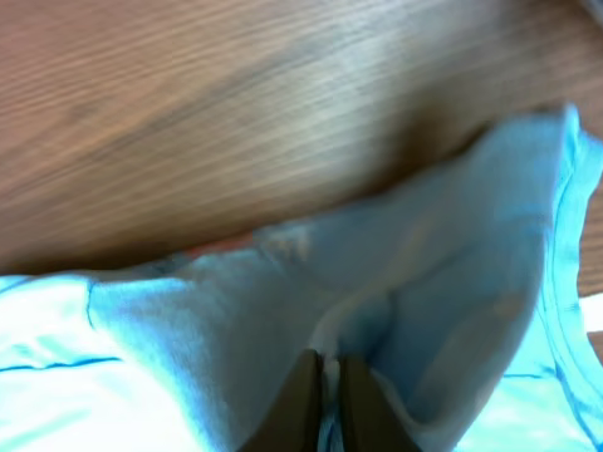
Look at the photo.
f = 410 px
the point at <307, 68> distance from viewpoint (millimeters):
234
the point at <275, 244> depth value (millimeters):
276
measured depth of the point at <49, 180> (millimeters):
303
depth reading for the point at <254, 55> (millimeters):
239
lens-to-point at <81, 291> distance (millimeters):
311
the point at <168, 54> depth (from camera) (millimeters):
250
